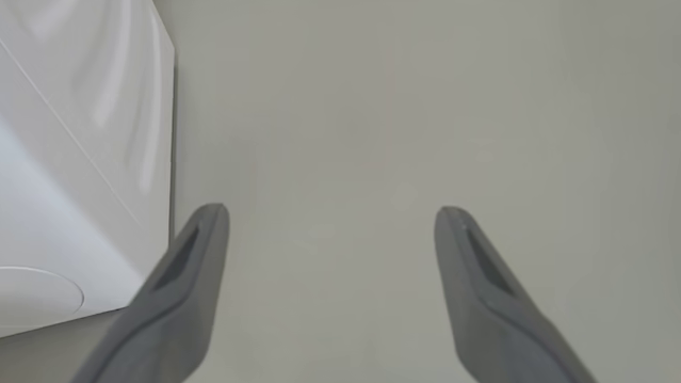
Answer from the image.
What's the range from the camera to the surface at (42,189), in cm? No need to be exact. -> Around 33 cm.
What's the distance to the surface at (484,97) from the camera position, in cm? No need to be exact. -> Around 55 cm.
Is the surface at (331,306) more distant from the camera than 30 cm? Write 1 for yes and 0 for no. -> 1
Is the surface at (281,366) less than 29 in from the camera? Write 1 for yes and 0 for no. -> 1
